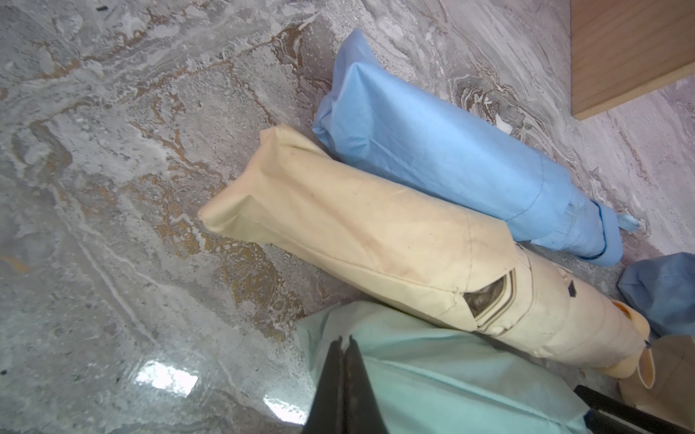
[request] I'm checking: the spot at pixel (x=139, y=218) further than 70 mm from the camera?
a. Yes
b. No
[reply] a
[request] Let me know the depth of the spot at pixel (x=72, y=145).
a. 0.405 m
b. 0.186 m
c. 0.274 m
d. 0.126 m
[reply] d
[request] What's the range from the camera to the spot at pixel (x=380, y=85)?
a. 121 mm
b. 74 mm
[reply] a
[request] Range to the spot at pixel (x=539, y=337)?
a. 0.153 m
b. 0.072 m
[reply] a
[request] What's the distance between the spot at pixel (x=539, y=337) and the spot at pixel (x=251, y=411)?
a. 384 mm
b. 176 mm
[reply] b
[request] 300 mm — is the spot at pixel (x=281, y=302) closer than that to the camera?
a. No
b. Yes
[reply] b
